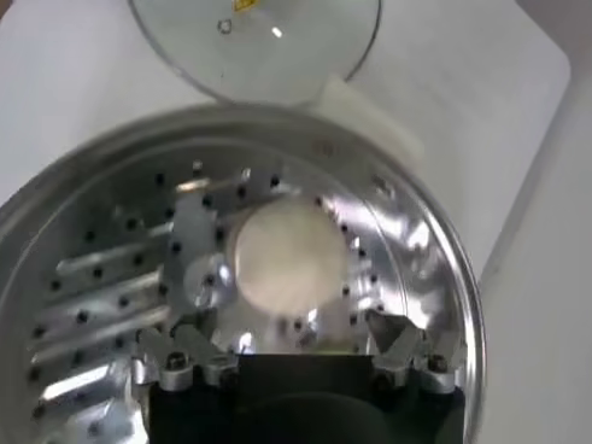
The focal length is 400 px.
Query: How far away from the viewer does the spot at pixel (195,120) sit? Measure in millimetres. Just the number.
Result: 187
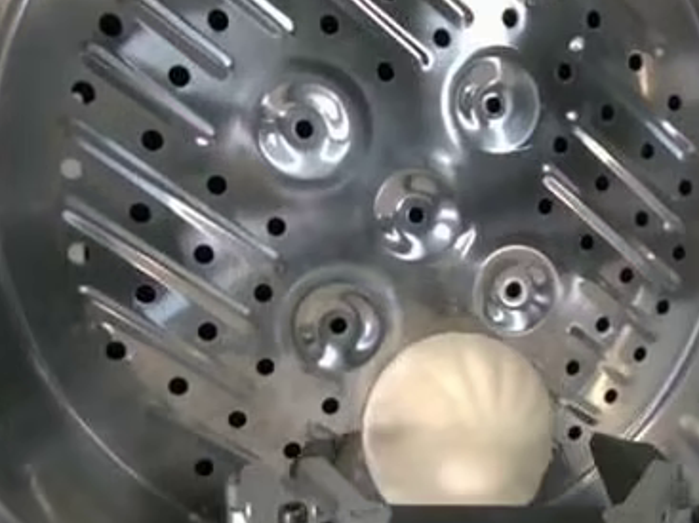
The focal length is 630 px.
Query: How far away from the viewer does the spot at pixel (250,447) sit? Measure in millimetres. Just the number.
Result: 245
